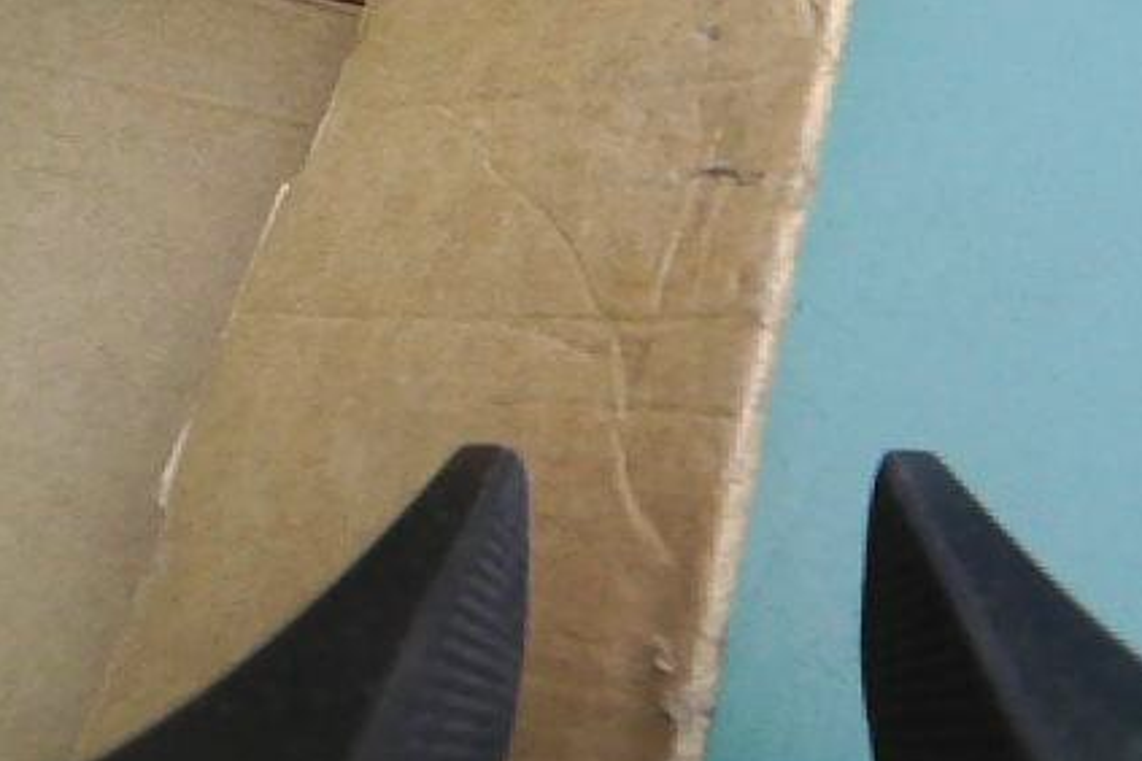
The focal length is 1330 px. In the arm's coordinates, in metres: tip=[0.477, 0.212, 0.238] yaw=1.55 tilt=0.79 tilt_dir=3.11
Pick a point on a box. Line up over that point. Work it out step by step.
Box: pixel (336, 20)
Spot straight below the gripper: (672, 678)
Gap right in the picture ~ -0.075 m
Gap up in the picture ~ 0.132 m
Picture right, in the arm's axes = (cos(yaw), sin(yaw)) = (cos(1.55), sin(1.55)) = (0.021, 1.000)
Picture up, in the arm's axes = (-sin(yaw), cos(yaw)) = (-1.000, 0.021)
Move = gap right * picture right + gap up * picture up = -0.075 * (0.021, 1.000) + 0.132 * (-1.000, 0.021) = (-0.134, -0.072) m
New position = tip + move = (0.477, 0.212) + (-0.134, -0.072) = (0.343, 0.140) m
Distance to move = sqrt((-0.134)**2 + (-0.072)**2) = 0.152 m
Lined up before the move (within 0.02 m)? 0.152 >= 0.02, so no
